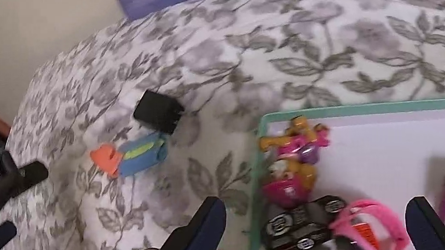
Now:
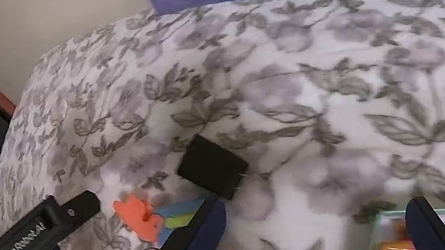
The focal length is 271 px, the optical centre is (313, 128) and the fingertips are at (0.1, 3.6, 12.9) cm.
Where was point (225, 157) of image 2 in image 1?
[167, 102]
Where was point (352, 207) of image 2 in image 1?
[254, 125]
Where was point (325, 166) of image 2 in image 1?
[235, 98]
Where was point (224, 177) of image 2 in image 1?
[167, 118]
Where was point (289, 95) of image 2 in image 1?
[214, 56]
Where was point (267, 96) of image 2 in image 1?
[199, 59]
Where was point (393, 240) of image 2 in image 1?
[274, 136]
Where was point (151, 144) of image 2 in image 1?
[120, 109]
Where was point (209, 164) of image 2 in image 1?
[156, 109]
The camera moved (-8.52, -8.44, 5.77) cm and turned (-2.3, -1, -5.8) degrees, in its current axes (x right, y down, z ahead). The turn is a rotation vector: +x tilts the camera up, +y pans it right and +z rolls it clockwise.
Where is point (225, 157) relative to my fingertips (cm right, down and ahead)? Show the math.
Same point in image 1: (167, 102)
Lens distortion: too large to triangulate
Depth ≈ 21.7 cm
Right of the camera ≈ -7.3 cm
Down from the camera ≈ 2.4 cm
From the fingertips = (right, down, depth) − fingertips = (-7.3, 2.4, 21.7) − (0.1, 3.6, 12.9) = (-7.4, -1.2, 8.8) cm
Between the fingers? no
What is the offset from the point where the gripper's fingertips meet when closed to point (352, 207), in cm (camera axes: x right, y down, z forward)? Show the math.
Same point in image 1: (254, 125)
Lens distortion: small
Without the rotation = (254, 125) rotated by (2.3, 1, 5.8) degrees = (260, 108)
Shift in y = 108 − 207 = -99 px
Pixels from centre = 108 − 128 = -20 px
Depth = (focal length × move down − pixels from centre × move ahead) / shift = (271 × (-8.44) − (-20) × 5.77) / (-99) = (-2287.24 − (-115.4)) / (-99) = -2171.84 / (-99) = 21.9 cm
Right of the camera ≈ 3.3 cm
Down from the camera ≈ 6.7 cm
From the fingertips = (right, down, depth) − fingertips = (3.3, 6.7, 21.9) − (0.1, 3.6, 12.9) = (3.2, 3.1, 9.0) cm
Between the fingers? no
